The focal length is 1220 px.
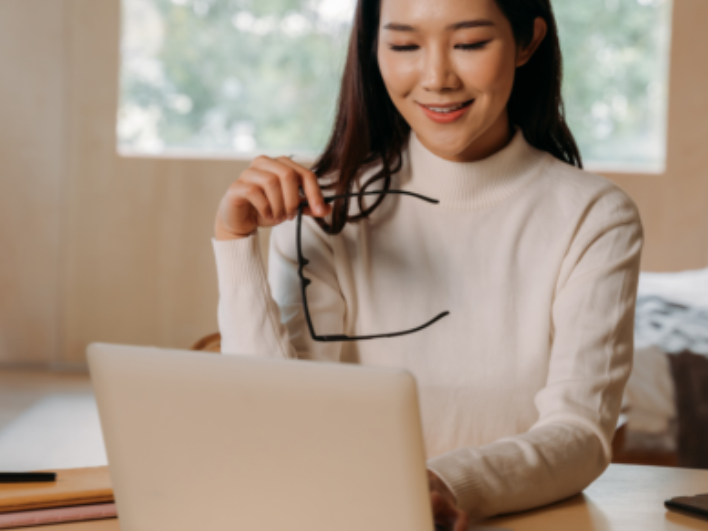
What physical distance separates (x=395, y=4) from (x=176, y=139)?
3.98 m

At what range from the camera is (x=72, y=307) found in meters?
5.02

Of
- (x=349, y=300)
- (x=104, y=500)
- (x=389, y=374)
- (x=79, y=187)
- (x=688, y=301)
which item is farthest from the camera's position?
(x=79, y=187)

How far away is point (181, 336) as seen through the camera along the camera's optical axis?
197 inches

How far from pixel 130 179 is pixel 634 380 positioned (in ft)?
9.45

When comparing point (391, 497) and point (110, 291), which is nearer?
point (391, 497)

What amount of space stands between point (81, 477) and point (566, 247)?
0.52 metres

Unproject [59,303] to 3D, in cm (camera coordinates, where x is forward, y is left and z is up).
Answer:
(501, 119, -15)

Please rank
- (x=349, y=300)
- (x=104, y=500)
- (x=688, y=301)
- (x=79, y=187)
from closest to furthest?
(x=104, y=500) → (x=349, y=300) → (x=688, y=301) → (x=79, y=187)

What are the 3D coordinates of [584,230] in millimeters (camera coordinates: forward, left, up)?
(1223, -233, 35)

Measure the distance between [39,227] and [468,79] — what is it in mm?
4047

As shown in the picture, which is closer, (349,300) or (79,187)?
(349,300)

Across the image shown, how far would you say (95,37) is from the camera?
4917 millimetres

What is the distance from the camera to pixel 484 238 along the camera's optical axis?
4.19 ft

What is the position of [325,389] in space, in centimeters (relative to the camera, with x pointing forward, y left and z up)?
(74, 2, -7)

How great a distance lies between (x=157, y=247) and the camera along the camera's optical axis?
4980 mm

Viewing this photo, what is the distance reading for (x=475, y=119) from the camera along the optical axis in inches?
46.3

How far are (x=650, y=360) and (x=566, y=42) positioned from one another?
8.93 feet

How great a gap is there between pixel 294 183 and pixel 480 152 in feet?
0.99

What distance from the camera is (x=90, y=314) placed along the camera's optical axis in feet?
16.5

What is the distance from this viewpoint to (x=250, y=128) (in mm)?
5097

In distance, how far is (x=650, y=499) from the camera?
1.02 metres
